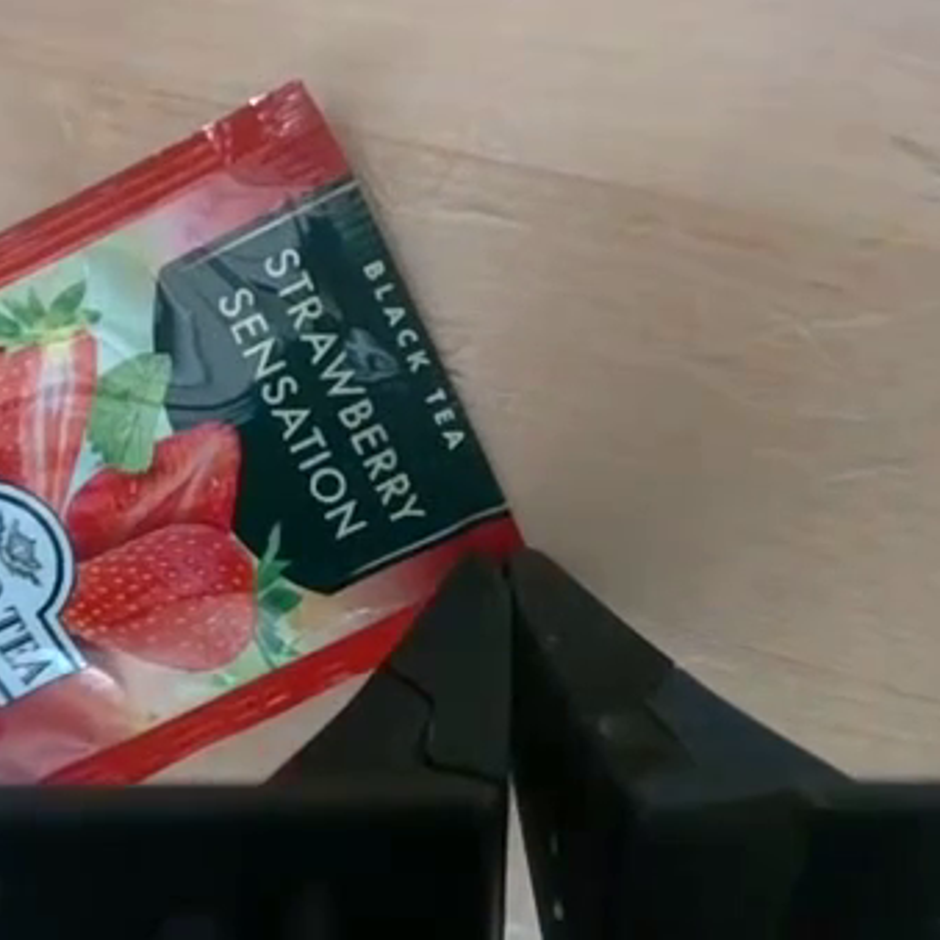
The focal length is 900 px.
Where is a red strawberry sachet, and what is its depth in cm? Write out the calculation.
Pixel: (117, 453)
Opposite edges: (3, 238), (248, 723)
Span in pixels = √((248 − 3)² + (723 − 238)²) = 543 px
Actual span ≈ 6.0 cm
Depth = focal length × actual span / span in pixels = 900 × 6.0 / 543 = 9.9 cm
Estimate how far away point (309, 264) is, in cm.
9.6
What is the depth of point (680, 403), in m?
0.094
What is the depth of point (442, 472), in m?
0.099
